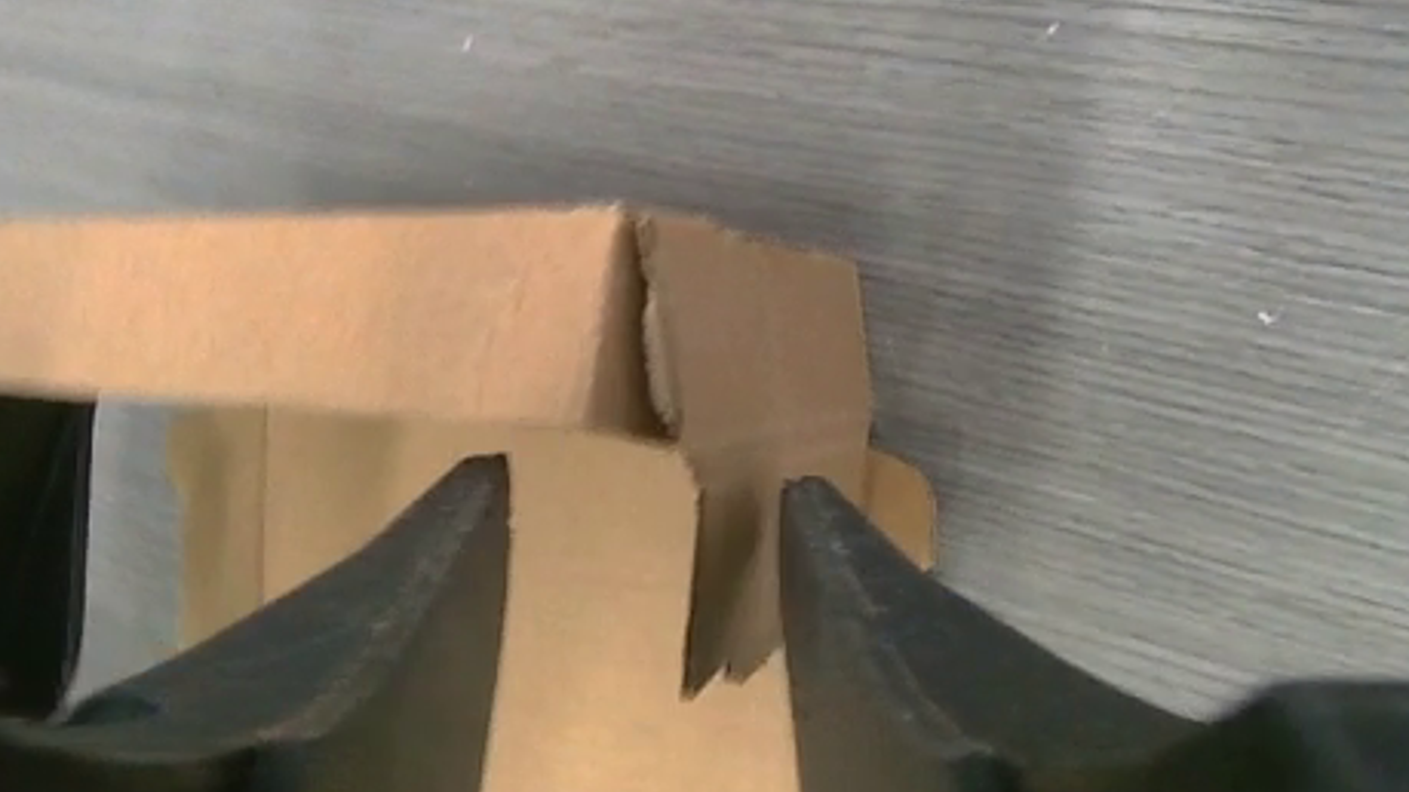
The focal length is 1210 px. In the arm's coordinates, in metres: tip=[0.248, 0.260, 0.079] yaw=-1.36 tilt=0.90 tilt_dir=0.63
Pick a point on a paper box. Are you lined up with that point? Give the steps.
Paper box: at (661, 366)
Where the gripper would land, going straight down: (812, 433)
Error right in the image ≈ 0.011 m (as if seen from straight overhead; perspective puts the point's pixel left of the landing spot)
Error up in the image ≈ 0.018 m
Image right, in the arm's axes = (cos(yaw), sin(yaw)) = (cos(-1.36), sin(-1.36)) = (0.209, -0.978)
Image up, in the arm's axes = (-sin(yaw), cos(yaw)) = (0.978, 0.209)
Move = error right · image right + error up · image up = 0.011 · (0.209, -0.978) + 0.018 · (0.978, 0.209) = (0.020, -0.007) m
New position = tip + move = (0.248, 0.260) + (0.020, -0.007) = (0.268, 0.253) m
Length of the move = √(0.020² + (-0.007)²) = 0.021 m
Lined up (within 0.02 m)? 0.021 ≥ 0.02, so no
